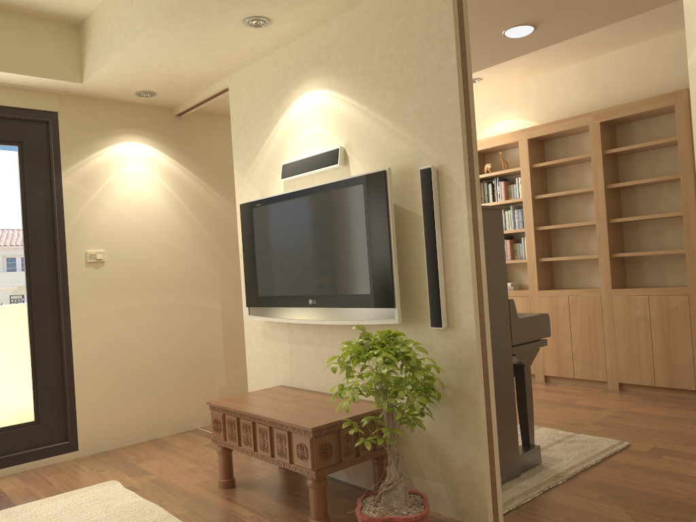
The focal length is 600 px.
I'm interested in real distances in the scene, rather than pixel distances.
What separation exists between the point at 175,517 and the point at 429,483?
1.30 m

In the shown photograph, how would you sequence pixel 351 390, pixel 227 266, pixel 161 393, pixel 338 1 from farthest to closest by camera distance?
pixel 227 266
pixel 161 393
pixel 338 1
pixel 351 390

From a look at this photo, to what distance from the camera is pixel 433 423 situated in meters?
2.92

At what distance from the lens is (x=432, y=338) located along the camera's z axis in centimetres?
289

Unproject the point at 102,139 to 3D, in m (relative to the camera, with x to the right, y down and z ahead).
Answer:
(-1.84, -0.91, 4.51)

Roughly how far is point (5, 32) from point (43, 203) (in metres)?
1.12

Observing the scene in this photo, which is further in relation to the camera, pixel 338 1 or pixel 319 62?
pixel 319 62

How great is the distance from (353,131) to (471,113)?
0.72 meters

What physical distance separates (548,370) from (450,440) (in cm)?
320

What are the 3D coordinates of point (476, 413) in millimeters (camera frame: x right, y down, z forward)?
(578, 689, 2720)

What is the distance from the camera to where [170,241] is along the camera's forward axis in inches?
190

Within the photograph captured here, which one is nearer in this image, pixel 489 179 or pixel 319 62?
pixel 319 62

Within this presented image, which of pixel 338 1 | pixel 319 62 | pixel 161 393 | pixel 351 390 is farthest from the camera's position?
pixel 161 393

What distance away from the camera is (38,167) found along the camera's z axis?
4227 mm

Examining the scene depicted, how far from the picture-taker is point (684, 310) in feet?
15.7

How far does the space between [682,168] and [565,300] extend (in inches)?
58.9

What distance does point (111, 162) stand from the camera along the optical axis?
4540mm

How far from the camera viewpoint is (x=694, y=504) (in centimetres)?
282

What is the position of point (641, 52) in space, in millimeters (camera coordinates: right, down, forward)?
(2553, -1809, 5234)

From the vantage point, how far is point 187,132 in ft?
16.3

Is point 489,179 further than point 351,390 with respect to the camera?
Yes

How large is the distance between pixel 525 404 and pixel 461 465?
0.83 metres

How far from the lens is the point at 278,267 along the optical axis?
3.64 meters
